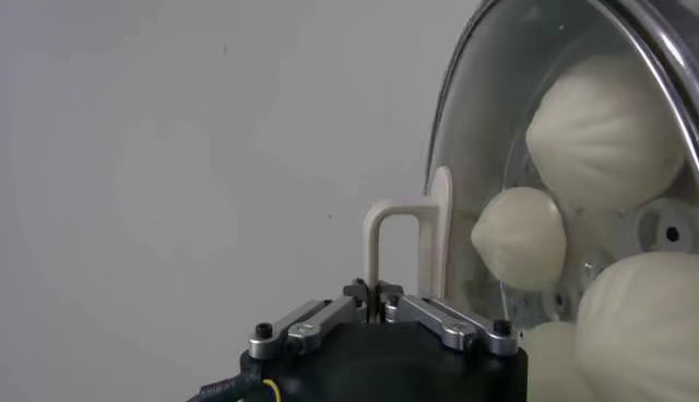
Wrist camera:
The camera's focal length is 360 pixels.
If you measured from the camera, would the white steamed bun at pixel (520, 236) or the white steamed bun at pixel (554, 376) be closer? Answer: Looks like the white steamed bun at pixel (554, 376).
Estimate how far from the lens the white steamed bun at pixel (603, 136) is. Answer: Roughly 0.168 meters from the viewpoint.
